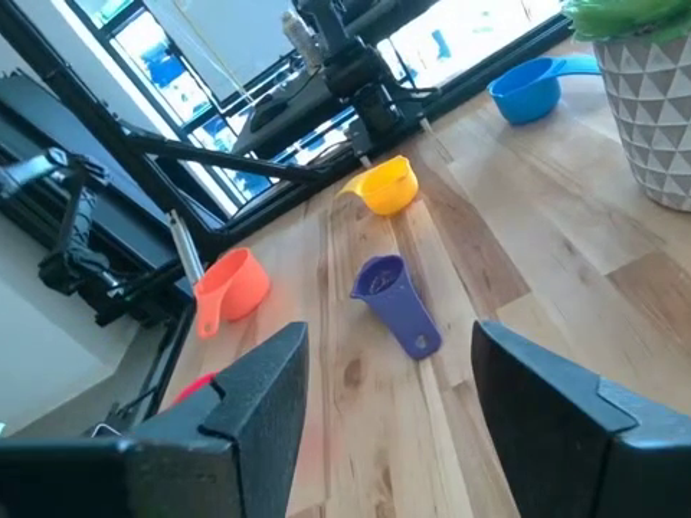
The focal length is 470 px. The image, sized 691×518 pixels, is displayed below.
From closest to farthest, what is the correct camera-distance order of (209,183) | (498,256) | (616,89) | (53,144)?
1. (616,89)
2. (498,256)
3. (53,144)
4. (209,183)

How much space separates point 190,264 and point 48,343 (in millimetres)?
2762

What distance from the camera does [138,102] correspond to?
11.340 ft

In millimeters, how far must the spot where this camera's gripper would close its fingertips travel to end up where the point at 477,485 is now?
187

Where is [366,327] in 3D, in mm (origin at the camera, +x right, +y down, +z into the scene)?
(19, 61, 419)

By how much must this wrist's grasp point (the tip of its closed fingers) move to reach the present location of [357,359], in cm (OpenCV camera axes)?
(-0.2, 6.5, 28.3)

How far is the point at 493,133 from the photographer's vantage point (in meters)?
0.57

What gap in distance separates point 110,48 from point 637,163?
12.728 ft

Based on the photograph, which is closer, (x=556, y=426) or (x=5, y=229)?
(x=556, y=426)

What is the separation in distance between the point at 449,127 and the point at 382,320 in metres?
0.39

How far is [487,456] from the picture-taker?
0.26 meters

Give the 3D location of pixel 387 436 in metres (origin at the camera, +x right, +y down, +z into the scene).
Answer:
(0.029, 0.120, 0.312)

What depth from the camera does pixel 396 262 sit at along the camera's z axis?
43.2 cm

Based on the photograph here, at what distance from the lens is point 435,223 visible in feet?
1.59

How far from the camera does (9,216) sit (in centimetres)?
276.0

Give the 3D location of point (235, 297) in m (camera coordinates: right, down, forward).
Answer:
(-0.133, 0.046, 0.565)

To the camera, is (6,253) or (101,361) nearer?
(6,253)

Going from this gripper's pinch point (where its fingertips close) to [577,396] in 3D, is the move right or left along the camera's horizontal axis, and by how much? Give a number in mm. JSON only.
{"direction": "right", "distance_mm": 23}

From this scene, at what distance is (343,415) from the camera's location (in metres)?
0.35

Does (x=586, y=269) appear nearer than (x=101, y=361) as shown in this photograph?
Yes

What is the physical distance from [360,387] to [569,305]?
0.537ft

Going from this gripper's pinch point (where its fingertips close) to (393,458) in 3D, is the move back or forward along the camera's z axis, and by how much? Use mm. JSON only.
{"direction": "forward", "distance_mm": 187}

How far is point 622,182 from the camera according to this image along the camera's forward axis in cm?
36.9

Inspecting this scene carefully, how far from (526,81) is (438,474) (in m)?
0.48

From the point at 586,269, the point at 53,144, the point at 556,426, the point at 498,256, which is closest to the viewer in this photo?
the point at 556,426

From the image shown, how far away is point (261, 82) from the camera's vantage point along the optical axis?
3.39m

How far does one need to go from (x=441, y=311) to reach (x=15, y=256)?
3220 millimetres
